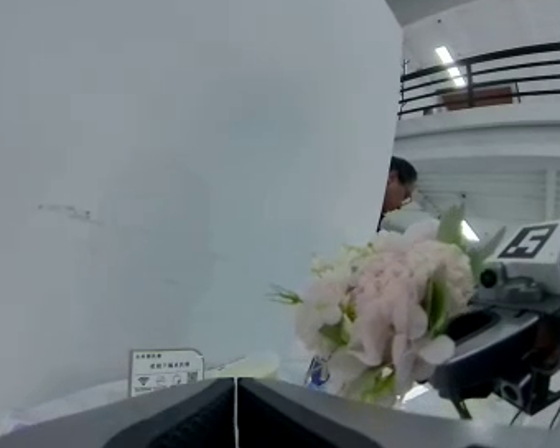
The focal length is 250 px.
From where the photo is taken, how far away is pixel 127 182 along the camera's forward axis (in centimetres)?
37.6

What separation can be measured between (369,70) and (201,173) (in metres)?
0.677

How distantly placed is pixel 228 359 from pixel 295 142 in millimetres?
539

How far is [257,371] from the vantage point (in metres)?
0.465

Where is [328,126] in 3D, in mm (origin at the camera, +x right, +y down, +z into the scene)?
(132, -260, 653)

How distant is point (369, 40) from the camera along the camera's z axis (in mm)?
759

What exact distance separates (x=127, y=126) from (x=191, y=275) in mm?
306

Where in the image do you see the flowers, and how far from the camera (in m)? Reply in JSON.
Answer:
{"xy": [392, 300], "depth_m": 0.122}

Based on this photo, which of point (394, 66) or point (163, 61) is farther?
point (394, 66)

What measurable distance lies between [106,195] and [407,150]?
123.26 inches

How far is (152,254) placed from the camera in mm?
407

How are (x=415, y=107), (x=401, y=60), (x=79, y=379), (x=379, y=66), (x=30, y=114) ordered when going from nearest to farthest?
(x=30, y=114) < (x=79, y=379) < (x=379, y=66) < (x=401, y=60) < (x=415, y=107)

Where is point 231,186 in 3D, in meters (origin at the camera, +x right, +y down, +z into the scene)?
(-0.097, -0.077, 0.498)

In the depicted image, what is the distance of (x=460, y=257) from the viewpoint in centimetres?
12.6

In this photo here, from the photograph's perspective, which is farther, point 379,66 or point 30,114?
point 379,66

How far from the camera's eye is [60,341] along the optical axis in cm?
29.9

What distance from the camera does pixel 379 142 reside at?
2.636 ft

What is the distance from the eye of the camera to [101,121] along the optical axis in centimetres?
34.2
